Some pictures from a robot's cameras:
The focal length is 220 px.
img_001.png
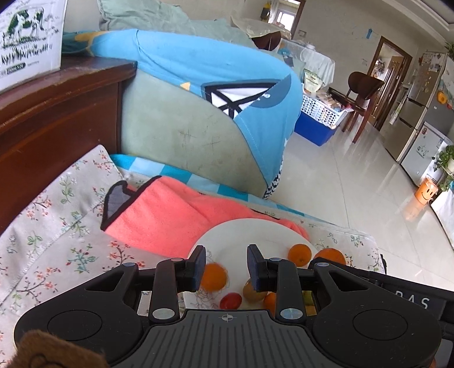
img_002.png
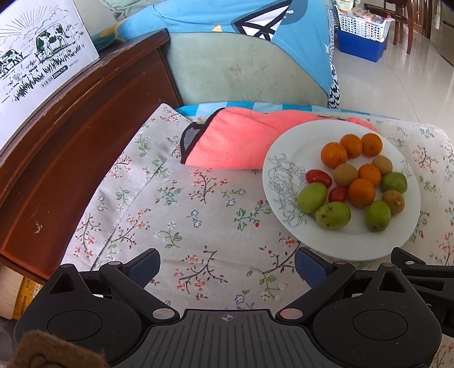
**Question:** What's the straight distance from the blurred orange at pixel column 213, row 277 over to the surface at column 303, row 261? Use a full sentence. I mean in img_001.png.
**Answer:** The real-world distance between the blurred orange at pixel column 213, row 277 and the surface at column 303, row 261 is approximately 4.7 in.

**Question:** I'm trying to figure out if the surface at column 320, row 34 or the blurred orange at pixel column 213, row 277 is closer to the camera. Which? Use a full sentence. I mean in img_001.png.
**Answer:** For the surface at column 320, row 34 versus the blurred orange at pixel column 213, row 277, closer to the camera is the blurred orange at pixel column 213, row 277.

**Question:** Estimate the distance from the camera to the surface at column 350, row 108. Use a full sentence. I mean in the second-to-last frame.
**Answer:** The estimated depth of the surface at column 350, row 108 from the camera is 57.2 in.

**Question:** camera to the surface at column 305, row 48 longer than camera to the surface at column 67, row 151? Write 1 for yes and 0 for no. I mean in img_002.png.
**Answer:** 1

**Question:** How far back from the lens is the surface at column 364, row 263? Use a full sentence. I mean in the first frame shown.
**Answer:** Seen from the camera, the surface at column 364, row 263 lies at a depth of 12.5 in.

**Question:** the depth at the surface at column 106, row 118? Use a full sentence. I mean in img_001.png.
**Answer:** Relative to the camera, the surface at column 106, row 118 sits at a depth of 13.2 in.

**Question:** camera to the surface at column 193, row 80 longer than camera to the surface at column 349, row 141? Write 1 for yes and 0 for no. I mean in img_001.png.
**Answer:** 0

